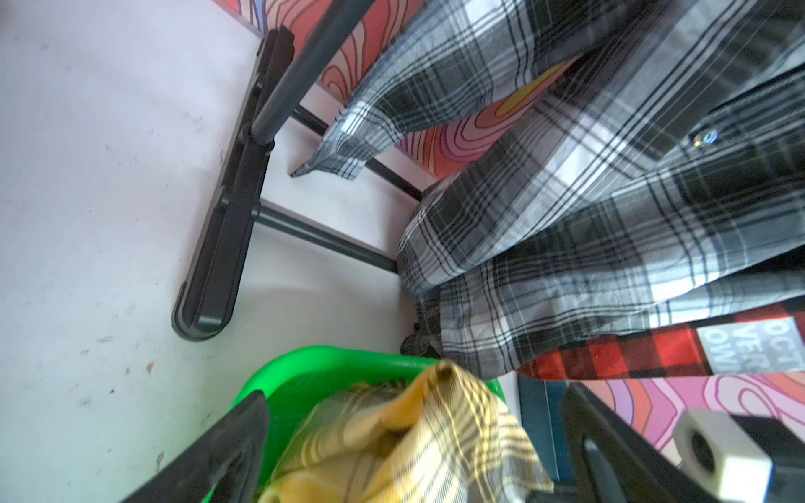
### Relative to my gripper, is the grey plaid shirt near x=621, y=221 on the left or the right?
I'm going with right.

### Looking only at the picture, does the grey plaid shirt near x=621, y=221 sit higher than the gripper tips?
Yes.

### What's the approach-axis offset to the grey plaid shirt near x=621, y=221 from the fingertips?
0.188 m along the approach axis.

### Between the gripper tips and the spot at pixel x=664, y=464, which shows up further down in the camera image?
The spot at pixel x=664, y=464 is further down in the camera image.

